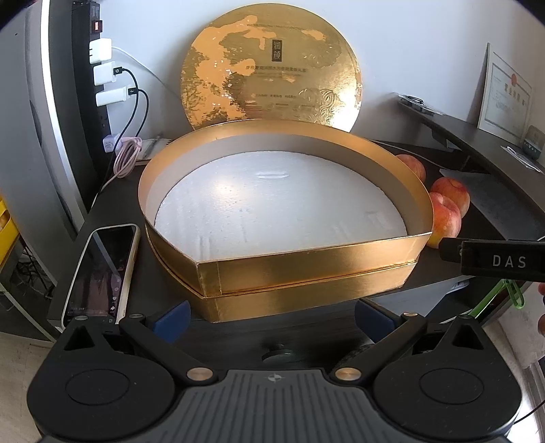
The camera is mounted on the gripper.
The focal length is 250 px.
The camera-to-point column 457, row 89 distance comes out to 21 inches.
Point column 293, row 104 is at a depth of 18 inches.
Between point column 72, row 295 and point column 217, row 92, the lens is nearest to point column 72, row 295.
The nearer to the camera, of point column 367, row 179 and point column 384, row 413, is point column 384, row 413.
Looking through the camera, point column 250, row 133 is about 17 inches away.
